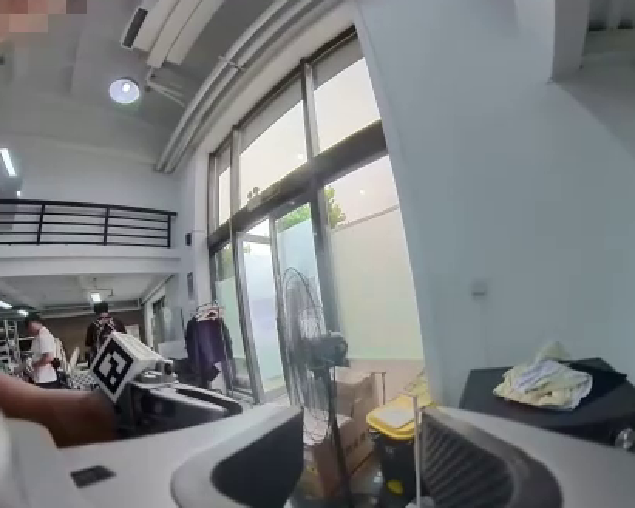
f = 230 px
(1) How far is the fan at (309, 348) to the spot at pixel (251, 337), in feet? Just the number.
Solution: 8
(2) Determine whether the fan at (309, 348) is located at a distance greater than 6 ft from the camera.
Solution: No.
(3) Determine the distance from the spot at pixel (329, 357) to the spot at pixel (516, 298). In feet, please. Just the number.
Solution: 3
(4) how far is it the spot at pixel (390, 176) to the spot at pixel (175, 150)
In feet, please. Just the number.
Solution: 15
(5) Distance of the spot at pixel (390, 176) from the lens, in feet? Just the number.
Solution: 6
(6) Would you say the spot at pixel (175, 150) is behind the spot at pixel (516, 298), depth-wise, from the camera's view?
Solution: Yes.
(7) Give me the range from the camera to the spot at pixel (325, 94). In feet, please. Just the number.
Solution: 9
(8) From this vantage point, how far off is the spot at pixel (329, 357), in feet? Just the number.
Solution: 3
